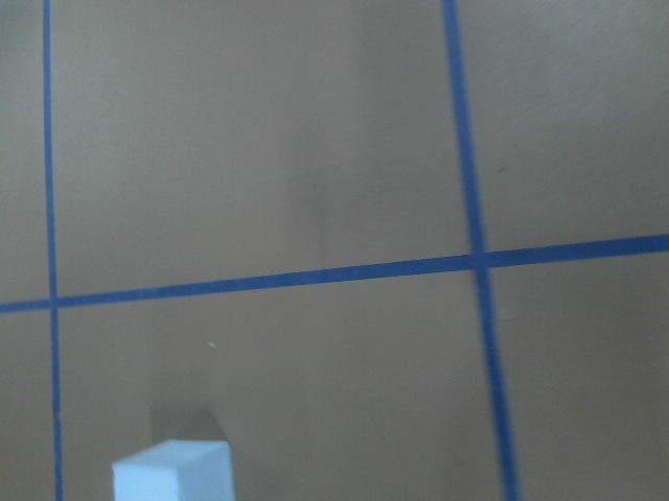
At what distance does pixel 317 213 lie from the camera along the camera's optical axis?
36.0cm

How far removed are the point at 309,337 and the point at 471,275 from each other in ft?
0.411

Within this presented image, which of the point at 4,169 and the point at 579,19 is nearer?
the point at 579,19

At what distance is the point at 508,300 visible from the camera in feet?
0.999

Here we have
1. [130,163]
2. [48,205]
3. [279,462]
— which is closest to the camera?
[279,462]

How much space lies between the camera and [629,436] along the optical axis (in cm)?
27.4

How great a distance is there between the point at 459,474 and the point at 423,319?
10.0 cm

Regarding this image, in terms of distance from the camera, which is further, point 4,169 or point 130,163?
point 4,169

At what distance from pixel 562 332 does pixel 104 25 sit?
1.571 ft

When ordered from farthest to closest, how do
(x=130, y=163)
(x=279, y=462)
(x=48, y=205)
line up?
(x=48, y=205)
(x=130, y=163)
(x=279, y=462)

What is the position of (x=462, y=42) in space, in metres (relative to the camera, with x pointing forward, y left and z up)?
(0.327, -0.087, 0.140)

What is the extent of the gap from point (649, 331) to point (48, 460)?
507 millimetres

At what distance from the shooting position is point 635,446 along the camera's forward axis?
0.896 feet

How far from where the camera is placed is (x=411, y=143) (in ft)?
1.102

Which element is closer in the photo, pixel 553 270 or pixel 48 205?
pixel 553 270

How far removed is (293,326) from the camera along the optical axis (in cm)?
36.2

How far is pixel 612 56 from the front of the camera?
0.955 ft

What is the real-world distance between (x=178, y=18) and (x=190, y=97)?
0.076 meters

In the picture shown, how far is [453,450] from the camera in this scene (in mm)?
311

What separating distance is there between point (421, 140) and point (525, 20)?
9.9cm

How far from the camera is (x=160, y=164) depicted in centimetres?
42.2

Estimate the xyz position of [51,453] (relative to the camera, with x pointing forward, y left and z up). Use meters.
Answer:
(0.451, 0.266, -0.193)

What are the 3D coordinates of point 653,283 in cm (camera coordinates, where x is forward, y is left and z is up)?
(27.5, -18.3, -2.0)
